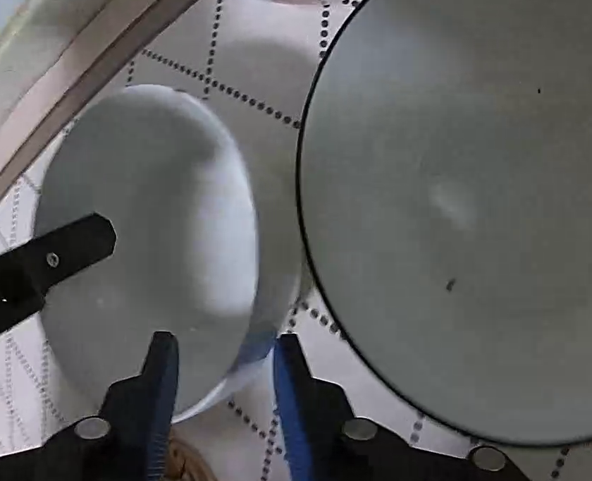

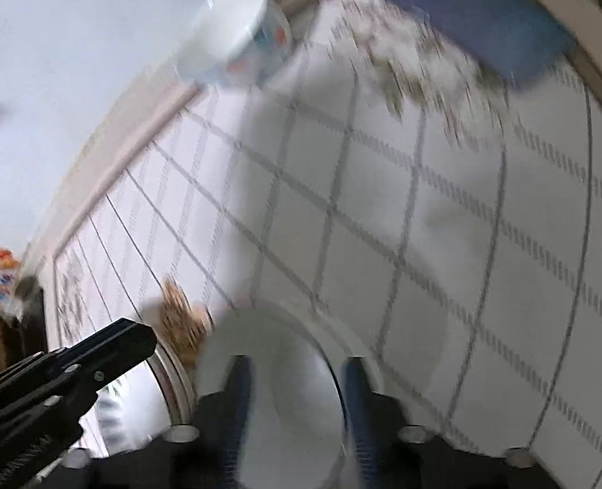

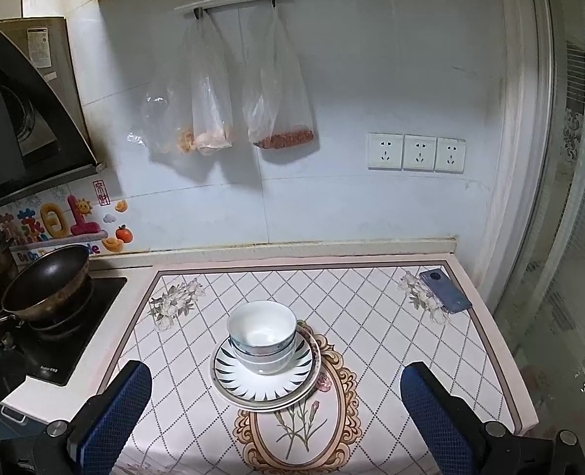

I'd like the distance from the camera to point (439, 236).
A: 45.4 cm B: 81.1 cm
B

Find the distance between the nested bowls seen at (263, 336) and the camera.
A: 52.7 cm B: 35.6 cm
A

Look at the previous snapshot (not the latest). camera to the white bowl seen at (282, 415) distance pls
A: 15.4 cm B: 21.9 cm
A

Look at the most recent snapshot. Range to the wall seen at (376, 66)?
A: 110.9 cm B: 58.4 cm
B

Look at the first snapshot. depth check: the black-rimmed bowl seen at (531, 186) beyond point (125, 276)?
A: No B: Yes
A

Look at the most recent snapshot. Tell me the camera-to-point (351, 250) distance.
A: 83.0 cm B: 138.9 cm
A

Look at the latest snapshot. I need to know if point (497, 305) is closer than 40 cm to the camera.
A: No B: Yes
A

